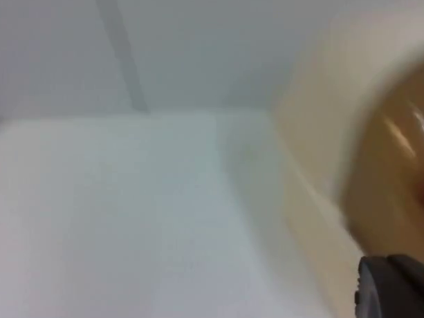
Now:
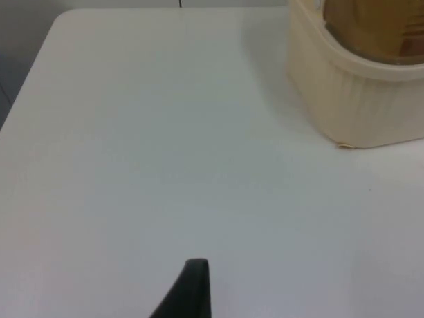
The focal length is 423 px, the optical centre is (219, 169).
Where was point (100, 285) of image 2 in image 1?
out of view
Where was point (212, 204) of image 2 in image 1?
out of view
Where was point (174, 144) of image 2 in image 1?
out of view
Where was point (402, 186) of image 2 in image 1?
out of view
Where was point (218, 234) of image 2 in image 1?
out of view
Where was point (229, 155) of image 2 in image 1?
out of view
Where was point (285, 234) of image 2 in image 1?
out of view
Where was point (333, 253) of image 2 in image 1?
out of view
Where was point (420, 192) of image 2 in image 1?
out of view
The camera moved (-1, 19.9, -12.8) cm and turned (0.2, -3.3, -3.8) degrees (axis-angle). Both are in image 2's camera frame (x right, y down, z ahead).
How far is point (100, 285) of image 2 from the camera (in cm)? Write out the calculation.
Match in image 1: out of view, so can't triangulate
Depth by eye ≈ 39.4 cm
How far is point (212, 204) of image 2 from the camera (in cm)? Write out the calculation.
Match in image 1: out of view, so can't triangulate
Depth by eye ≈ 45.5 cm
